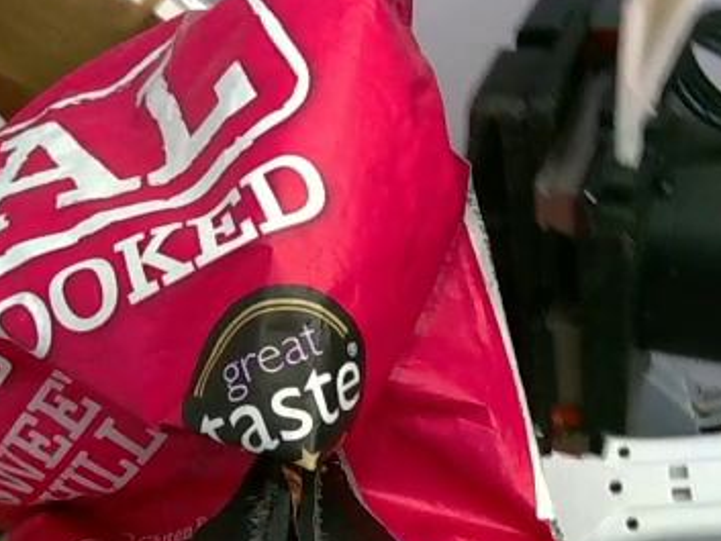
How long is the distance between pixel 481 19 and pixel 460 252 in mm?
476

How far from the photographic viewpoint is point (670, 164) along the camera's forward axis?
0.166 m

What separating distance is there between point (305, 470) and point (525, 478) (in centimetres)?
4.7

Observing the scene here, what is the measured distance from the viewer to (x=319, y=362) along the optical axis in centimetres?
11.3

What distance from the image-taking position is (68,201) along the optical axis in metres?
0.138

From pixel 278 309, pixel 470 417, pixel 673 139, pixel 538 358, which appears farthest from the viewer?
pixel 538 358

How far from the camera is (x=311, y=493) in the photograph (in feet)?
0.355

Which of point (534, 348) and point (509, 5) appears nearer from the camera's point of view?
point (534, 348)

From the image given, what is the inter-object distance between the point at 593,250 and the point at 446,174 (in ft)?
0.123

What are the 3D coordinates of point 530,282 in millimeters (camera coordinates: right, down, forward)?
(39, 3, 182)

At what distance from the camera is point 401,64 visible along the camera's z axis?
133mm

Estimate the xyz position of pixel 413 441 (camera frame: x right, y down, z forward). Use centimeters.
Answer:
(1.0, 3.1, 14.4)

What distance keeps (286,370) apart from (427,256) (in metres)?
0.038

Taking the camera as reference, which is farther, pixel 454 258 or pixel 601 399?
pixel 601 399

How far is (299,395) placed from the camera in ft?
0.365

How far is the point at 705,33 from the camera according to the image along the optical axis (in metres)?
0.179

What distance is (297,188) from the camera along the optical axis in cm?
11.9

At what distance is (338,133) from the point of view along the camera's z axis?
12.2 centimetres

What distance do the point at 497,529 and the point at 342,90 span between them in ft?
0.268

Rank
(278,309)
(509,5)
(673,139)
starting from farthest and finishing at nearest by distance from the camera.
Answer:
(509,5) → (673,139) → (278,309)

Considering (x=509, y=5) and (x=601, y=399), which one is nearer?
(x=601, y=399)

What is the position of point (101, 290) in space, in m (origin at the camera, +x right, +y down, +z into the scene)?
(-0.042, 0.003, 0.128)
